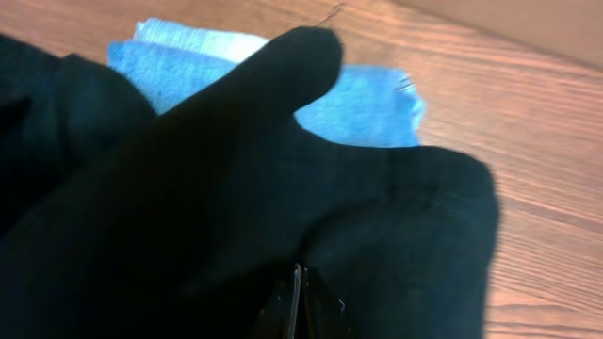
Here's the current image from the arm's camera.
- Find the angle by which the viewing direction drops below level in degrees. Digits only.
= 83
